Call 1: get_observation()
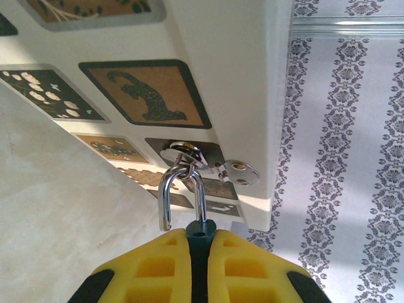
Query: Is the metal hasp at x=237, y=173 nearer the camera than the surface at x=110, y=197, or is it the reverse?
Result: the metal hasp at x=237, y=173
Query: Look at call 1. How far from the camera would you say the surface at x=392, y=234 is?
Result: 22.0 inches
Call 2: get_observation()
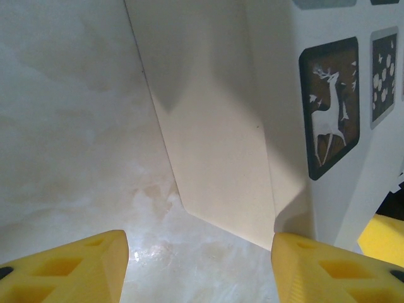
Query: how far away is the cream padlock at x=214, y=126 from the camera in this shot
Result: 3.8 inches
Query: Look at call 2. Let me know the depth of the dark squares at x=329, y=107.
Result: 3.1 inches
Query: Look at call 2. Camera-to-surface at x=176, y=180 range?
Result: 5.7 inches
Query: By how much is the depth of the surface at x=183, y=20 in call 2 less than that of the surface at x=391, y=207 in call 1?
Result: 18.8 inches
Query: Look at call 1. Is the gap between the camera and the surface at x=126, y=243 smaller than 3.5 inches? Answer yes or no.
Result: no
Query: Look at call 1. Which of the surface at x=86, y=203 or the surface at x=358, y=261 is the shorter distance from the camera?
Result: the surface at x=86, y=203
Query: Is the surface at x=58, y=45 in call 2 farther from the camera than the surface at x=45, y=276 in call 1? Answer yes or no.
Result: no
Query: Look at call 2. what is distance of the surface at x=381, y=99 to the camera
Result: 4.3 inches
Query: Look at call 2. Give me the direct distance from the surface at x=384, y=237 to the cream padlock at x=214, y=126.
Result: 4.6 inches
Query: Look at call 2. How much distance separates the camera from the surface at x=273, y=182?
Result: 3.3 inches
